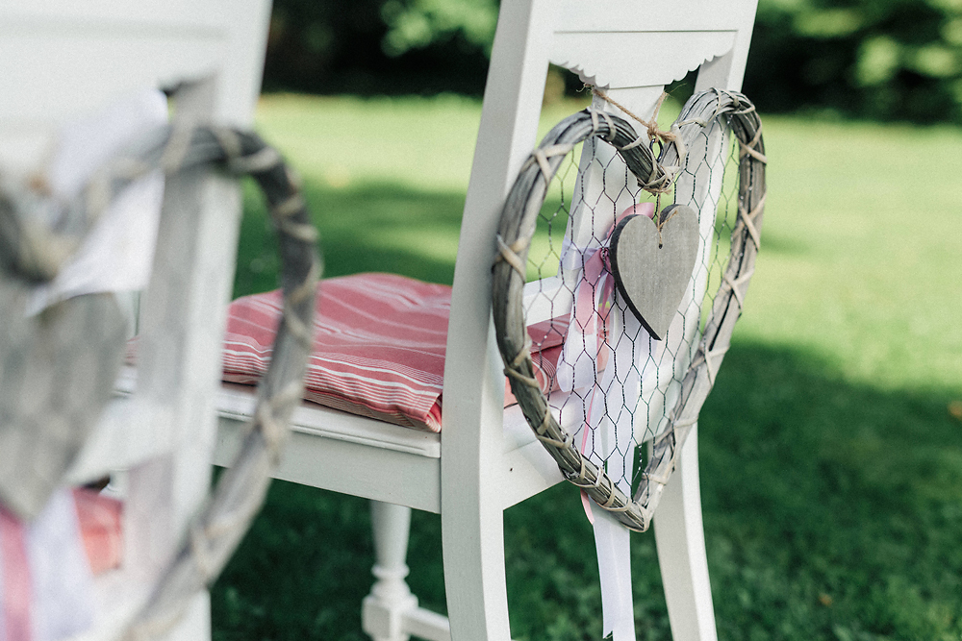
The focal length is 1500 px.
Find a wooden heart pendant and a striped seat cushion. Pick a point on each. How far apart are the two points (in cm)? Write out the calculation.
Wooden heart pendant: pixel (655, 264), depth ≈ 125.0 cm
Striped seat cushion: pixel (367, 346), depth ≈ 132.4 cm
Gap across the image ≈ 25.4 cm
Depth gap = 132.4 - 125.0 = 7.4 cm
Straight-line distance = √(gap across the image² + depth gap²) = √(25.4² + 7.4²) = 26.5 cm
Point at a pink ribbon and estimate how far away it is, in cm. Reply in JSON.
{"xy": [597, 312], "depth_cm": 125.6}
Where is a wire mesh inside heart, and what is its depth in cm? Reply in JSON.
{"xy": [593, 311], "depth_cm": 126.2}
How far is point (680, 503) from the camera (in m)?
1.492
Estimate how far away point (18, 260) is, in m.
0.825
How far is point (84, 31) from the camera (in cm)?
85.1
